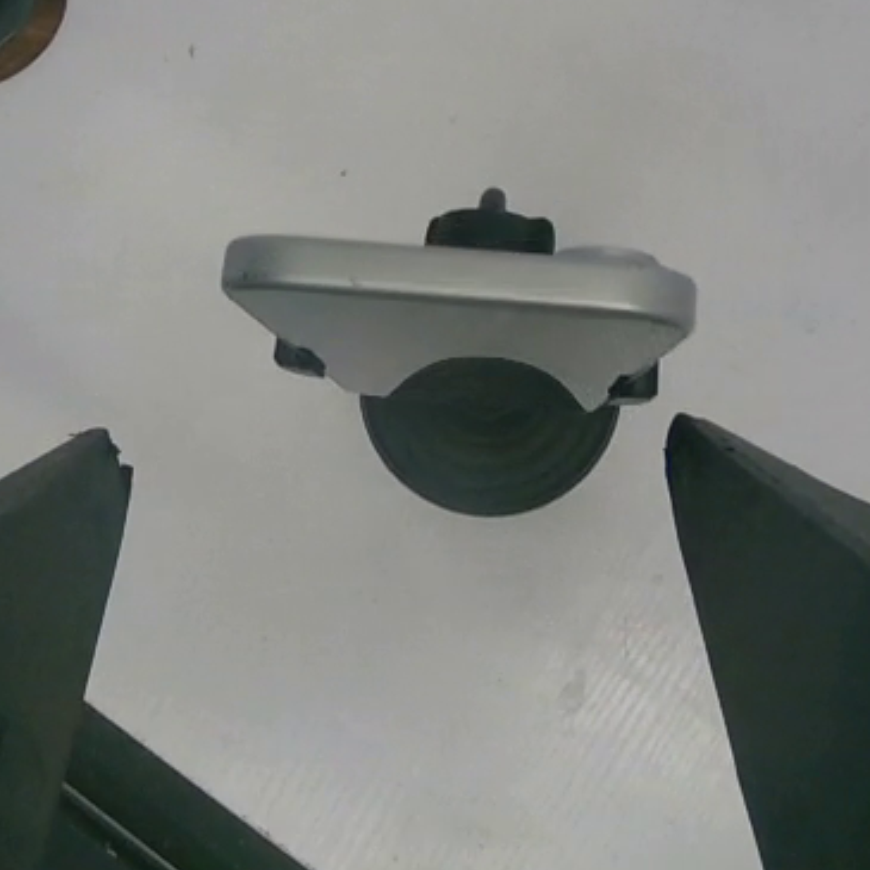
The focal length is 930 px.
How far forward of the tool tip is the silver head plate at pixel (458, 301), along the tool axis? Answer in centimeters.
0.8 cm
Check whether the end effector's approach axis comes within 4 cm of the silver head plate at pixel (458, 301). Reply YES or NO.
YES
